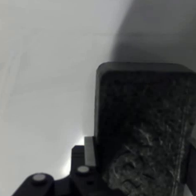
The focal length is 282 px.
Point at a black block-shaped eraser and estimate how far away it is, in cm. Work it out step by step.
Position in the image: (149, 106)
Edges: (94, 127), (186, 143)
Span in pixels = √((186 − 94)² + (143 − 127)²) = 93 px
Actual span ≈ 4.9 cm
Distance = focal length × actual span / span in pixels = 282 × 4.9 / 93 = 14.9 cm
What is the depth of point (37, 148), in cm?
19.3
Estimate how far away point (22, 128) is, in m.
0.192
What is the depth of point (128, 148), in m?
0.147
